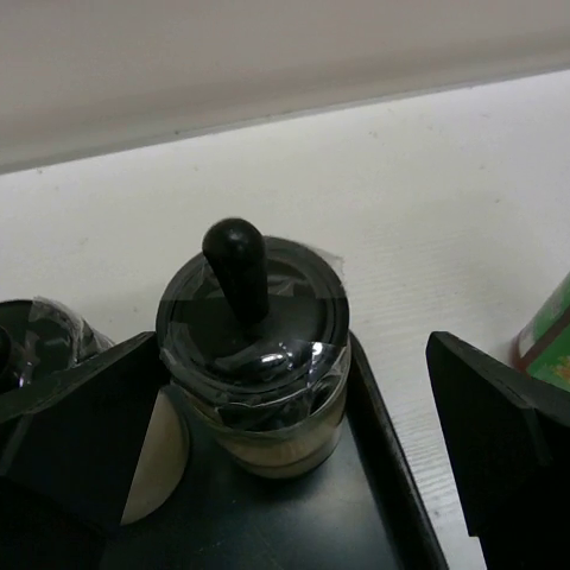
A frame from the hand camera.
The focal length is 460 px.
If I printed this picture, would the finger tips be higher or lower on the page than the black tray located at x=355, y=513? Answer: In the picture, the finger tips appear higher than the black tray located at x=355, y=513.
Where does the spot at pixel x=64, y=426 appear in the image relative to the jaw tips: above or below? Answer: In the image, the spot at pixel x=64, y=426 is below the jaw tips.
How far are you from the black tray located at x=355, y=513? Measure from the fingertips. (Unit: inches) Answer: 4.3 inches in a straight line.
